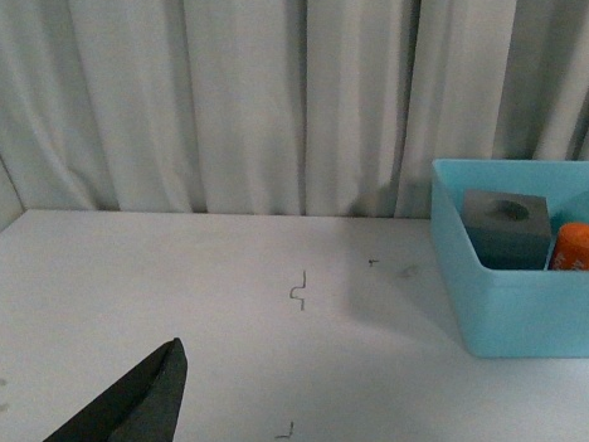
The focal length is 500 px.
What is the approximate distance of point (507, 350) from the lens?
435 mm

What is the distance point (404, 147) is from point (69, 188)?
442 mm

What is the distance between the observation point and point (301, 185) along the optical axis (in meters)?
0.668

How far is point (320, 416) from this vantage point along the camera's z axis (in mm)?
399

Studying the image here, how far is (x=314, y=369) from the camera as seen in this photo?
0.445 meters

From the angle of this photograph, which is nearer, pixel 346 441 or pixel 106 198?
pixel 346 441

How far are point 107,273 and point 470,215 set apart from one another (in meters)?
0.403

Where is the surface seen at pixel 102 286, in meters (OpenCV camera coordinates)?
(-0.209, 0.072, 0.564)

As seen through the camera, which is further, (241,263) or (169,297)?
(241,263)

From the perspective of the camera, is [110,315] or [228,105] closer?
[110,315]

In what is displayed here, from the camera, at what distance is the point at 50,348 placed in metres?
0.484

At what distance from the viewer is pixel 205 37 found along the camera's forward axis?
0.556 m

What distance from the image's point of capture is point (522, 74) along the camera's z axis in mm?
561

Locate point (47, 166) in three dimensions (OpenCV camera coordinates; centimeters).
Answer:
(-31.7, -6.9, 67.4)

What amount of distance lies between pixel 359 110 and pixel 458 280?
0.238m

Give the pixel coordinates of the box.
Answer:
(560,310)

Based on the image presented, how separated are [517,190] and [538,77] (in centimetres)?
13.3

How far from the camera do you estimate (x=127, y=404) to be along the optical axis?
8.0cm
